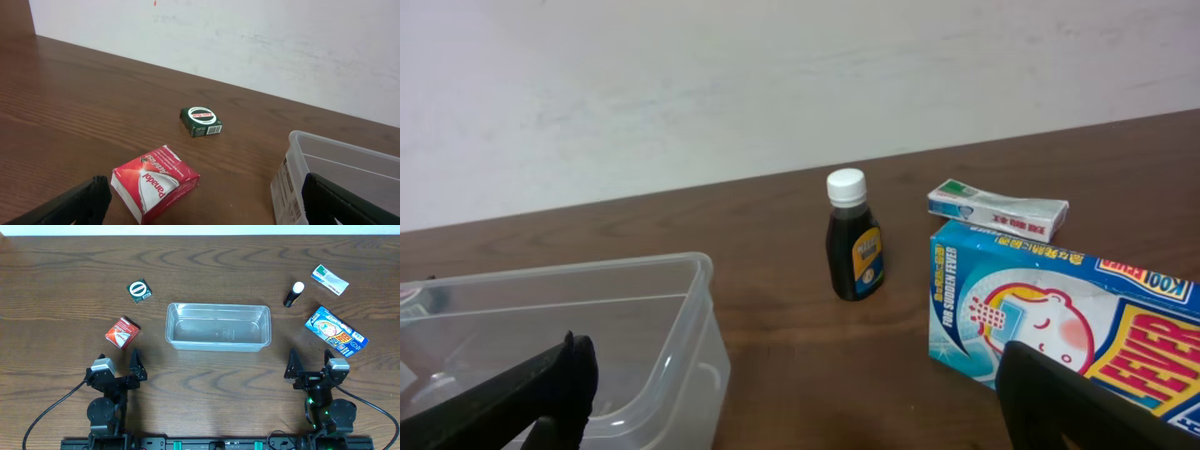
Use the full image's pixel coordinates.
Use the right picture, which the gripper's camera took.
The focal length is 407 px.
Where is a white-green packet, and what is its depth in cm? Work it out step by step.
Location: (995, 209)
Edge pixels: (930, 198), (1059, 222)
Span in the image = √((1059 - 930)² + (222 - 198)²) = 131 px
True span ≈ 12.0 cm
Depth = focal length × true span / span in the image = 407 × 12.0 / 131 = 37.3 cm
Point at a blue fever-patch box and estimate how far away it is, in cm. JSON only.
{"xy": [1061, 311], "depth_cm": 20.6}
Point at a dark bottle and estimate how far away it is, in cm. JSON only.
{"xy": [853, 250], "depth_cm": 32.8}
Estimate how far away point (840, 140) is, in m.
0.595
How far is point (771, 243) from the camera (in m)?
0.463
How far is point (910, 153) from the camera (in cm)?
60.1
